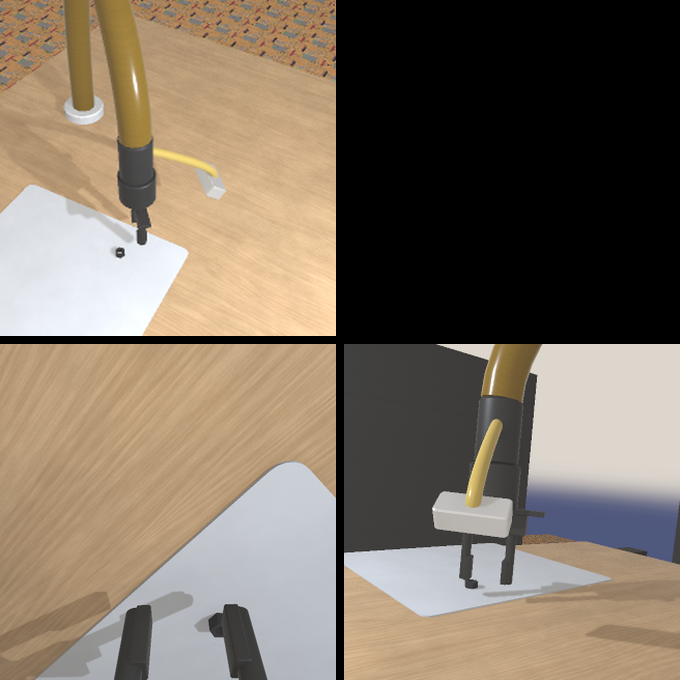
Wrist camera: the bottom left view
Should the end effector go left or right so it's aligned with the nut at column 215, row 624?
right
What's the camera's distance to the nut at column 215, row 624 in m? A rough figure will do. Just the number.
0.16
